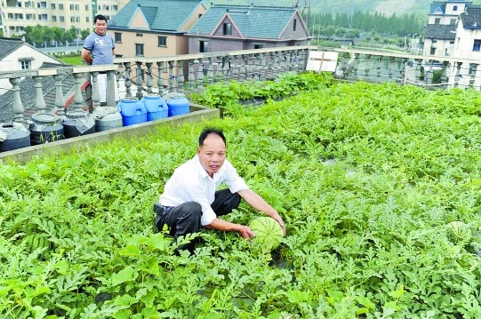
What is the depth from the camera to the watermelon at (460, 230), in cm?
416.2
